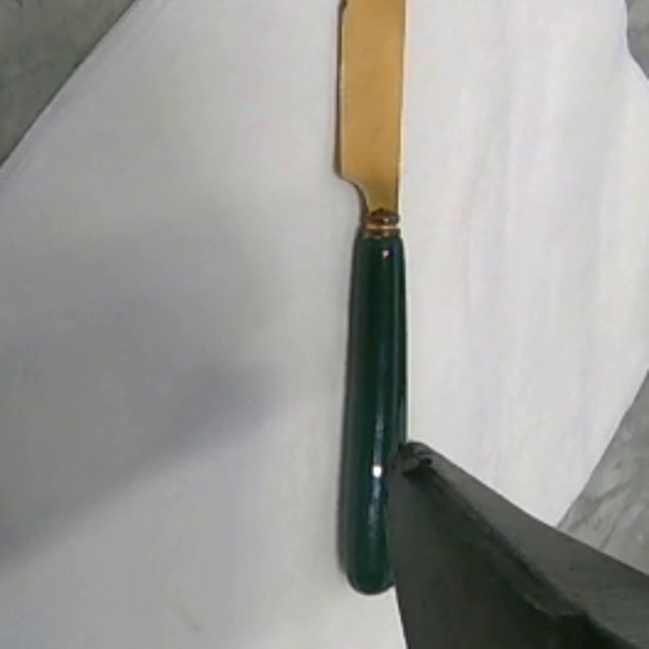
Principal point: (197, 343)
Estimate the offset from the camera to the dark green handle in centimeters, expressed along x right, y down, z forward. (3.8, 1.3, 20.6)
